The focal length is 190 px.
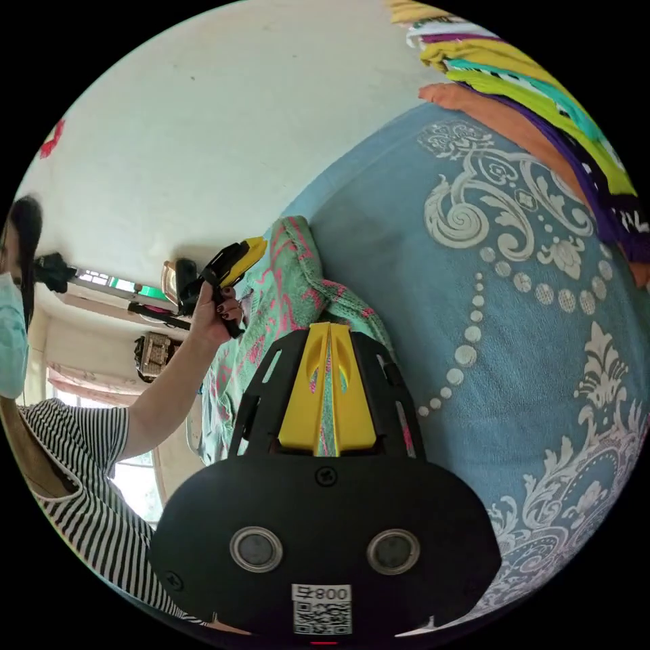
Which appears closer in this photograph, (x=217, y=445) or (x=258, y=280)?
(x=258, y=280)

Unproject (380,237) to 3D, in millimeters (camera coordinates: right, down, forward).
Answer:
(79, -138, 259)

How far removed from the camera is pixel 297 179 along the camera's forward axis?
0.461m

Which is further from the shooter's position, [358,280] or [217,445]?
[217,445]

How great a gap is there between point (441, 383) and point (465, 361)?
0.034 metres

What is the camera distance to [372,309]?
25.2 centimetres

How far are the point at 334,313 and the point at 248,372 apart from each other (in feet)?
0.854

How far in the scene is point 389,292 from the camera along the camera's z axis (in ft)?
0.778

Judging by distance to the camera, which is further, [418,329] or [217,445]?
[217,445]

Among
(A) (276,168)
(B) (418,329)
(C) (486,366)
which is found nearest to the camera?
(C) (486,366)

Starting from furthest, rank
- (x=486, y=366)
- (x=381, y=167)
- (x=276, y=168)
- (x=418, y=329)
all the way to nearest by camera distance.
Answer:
(x=276, y=168)
(x=381, y=167)
(x=418, y=329)
(x=486, y=366)

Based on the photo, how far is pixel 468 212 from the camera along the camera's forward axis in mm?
165

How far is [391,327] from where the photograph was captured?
22.8cm

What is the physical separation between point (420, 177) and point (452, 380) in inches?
11.35

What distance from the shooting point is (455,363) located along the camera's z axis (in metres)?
0.164

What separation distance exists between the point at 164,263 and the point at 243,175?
590 mm

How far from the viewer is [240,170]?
407 mm

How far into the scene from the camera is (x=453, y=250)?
0.179 metres

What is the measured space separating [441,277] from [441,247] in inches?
1.55

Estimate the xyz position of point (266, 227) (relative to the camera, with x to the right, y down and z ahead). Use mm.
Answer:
(-234, -388, 638)

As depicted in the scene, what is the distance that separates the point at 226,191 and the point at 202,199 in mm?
98

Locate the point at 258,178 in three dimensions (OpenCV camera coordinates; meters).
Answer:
(-0.208, -0.455, 0.443)

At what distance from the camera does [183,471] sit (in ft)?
6.772
